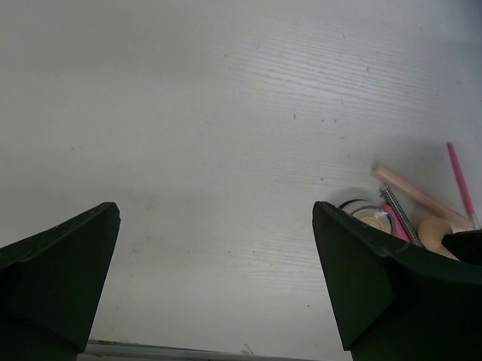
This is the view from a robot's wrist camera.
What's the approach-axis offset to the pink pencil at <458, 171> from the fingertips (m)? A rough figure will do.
0.15 m

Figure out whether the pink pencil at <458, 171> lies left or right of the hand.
right

